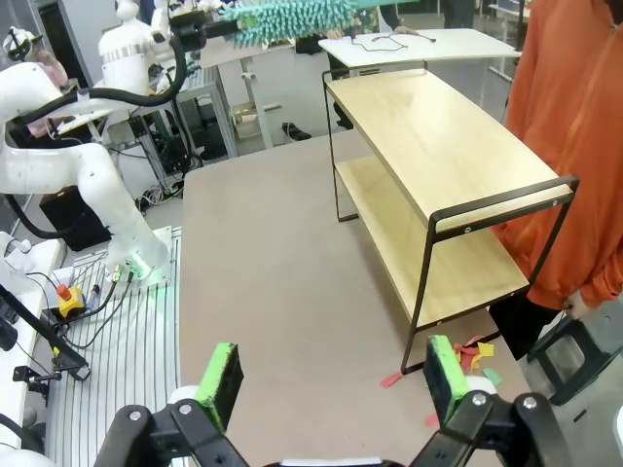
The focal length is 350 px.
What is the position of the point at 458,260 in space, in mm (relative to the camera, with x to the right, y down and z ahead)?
(226, 29, 507)

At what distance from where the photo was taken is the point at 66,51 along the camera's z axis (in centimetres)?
328.4

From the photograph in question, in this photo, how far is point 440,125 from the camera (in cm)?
44.0

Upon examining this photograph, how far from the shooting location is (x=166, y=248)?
3.362ft

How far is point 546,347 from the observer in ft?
3.544

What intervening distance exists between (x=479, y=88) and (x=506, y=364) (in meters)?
3.322

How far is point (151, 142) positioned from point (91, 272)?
1529 mm

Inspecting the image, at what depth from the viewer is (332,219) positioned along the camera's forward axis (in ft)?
2.738

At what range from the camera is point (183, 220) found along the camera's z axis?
2.987 ft

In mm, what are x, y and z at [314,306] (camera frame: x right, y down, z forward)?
(7, 129, 676)

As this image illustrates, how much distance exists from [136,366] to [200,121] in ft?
7.318

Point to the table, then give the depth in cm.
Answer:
(281, 282), 72.6 cm

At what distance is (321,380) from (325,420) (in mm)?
73

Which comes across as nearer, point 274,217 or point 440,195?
point 440,195

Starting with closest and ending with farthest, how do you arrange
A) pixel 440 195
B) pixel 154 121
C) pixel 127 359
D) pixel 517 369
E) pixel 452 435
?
pixel 452 435, pixel 440 195, pixel 517 369, pixel 127 359, pixel 154 121

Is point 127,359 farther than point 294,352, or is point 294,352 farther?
point 127,359

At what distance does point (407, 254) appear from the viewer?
52.8cm

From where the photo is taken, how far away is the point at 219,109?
2128mm
